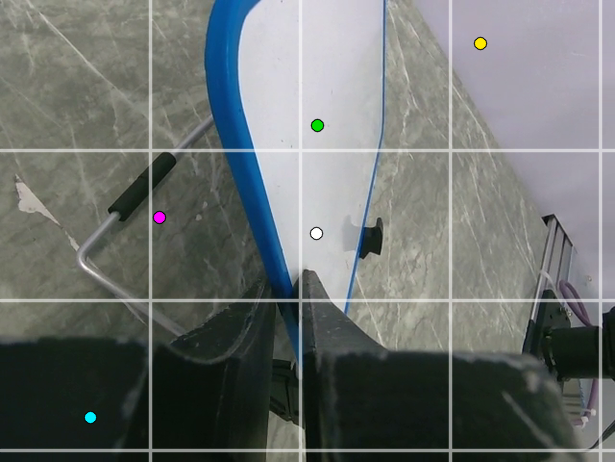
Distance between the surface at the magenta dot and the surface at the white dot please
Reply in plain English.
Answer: It comes to 112 millimeters.
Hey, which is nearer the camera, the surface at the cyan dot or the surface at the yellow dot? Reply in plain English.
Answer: The nearer one is the surface at the cyan dot.
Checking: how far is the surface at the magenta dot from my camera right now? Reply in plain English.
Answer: 231 millimeters or so.
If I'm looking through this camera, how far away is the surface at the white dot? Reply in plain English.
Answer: Approximately 173 millimeters.
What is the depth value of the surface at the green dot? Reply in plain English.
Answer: 163 millimeters.
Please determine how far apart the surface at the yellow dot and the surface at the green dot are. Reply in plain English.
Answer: 565 millimeters or so.
